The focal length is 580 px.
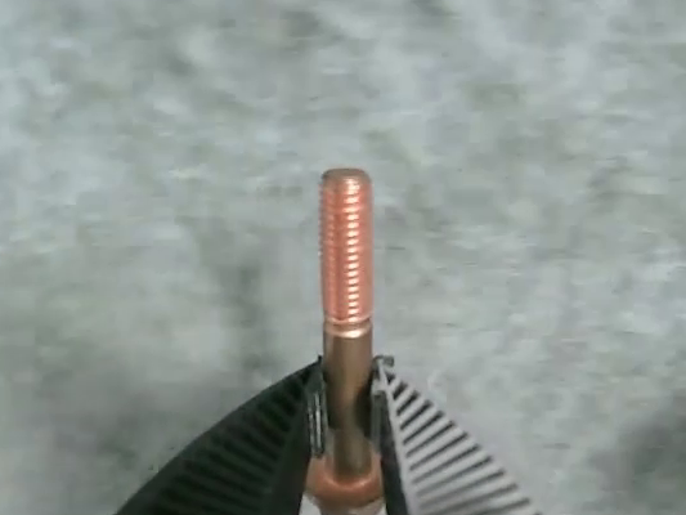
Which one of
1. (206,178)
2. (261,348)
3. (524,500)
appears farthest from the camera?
(261,348)

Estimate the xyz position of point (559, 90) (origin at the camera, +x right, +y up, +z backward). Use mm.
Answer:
(55, 42, -147)

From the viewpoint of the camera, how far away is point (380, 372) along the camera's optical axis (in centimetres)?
11.7

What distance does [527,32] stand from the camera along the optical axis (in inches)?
5.60

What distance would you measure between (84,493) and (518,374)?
0.539ft

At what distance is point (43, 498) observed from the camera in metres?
0.223

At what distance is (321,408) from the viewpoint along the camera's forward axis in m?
0.116

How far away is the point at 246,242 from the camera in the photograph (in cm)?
17.2

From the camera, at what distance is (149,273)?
17.9cm

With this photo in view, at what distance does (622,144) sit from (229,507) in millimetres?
129

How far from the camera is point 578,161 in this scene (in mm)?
153

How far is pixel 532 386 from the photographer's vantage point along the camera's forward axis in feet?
0.595

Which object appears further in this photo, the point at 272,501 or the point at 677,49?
the point at 677,49

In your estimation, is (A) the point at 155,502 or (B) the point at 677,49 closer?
(A) the point at 155,502

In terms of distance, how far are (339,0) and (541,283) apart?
0.095 m

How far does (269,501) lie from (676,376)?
0.476 ft

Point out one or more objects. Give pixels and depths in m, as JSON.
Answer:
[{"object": "copper-coloured bolt", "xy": [345, 292], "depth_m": 0.107}]

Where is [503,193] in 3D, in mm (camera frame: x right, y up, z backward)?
(44, 18, -158)
